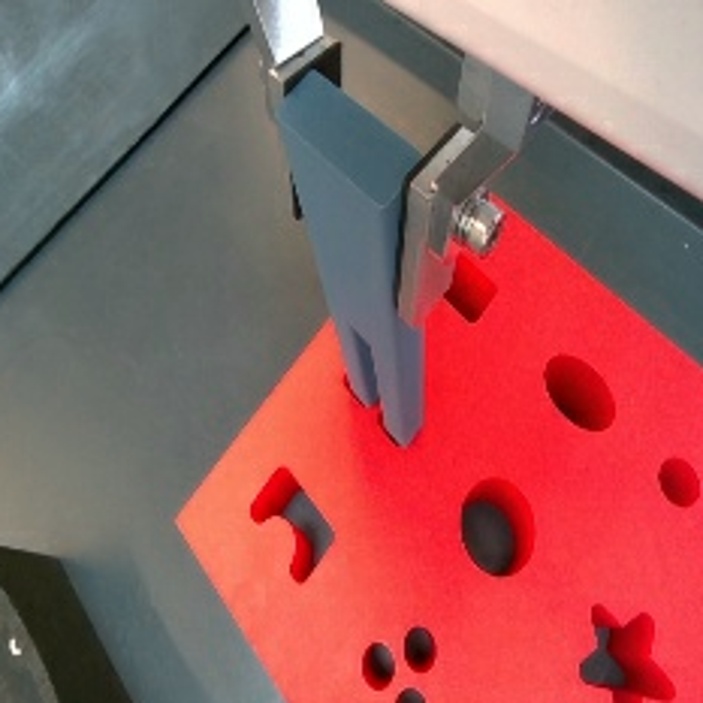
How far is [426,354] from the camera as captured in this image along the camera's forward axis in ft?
0.853

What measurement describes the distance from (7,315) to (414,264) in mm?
371

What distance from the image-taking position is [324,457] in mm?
249

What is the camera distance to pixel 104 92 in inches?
14.87

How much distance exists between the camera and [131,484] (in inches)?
12.09

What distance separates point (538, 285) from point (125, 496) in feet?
0.903

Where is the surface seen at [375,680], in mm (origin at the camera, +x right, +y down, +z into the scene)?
(11, 118, 227)

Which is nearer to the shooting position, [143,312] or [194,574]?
[194,574]

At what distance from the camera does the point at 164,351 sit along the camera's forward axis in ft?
1.096

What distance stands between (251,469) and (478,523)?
5.19 inches

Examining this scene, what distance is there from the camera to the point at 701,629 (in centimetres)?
21.0

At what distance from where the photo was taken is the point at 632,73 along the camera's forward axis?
2.52 inches

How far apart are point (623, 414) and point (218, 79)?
0.368 meters

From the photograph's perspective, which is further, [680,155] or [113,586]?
[113,586]

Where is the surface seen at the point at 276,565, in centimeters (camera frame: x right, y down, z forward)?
(-3.8, 8.0, 23.5)

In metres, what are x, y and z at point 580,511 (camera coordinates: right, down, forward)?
(0.110, 0.057, 0.228)

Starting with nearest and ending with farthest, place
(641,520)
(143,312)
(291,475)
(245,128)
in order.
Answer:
(641,520) < (291,475) < (143,312) < (245,128)

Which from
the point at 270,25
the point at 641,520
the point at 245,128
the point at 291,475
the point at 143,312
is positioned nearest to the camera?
the point at 270,25

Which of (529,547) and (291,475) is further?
(291,475)

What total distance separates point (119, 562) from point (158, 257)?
0.551ft

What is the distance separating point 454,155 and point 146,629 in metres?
0.277

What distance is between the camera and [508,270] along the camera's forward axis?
270 millimetres

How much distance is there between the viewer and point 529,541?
23.6 centimetres
